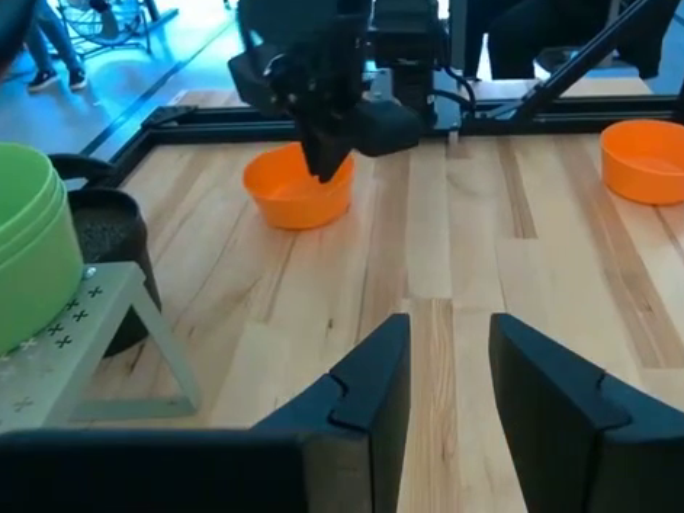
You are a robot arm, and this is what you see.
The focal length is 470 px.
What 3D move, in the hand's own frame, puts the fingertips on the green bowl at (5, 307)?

0.181 m left, 0.032 m down, 0.080 m forward

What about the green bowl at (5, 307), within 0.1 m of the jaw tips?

no

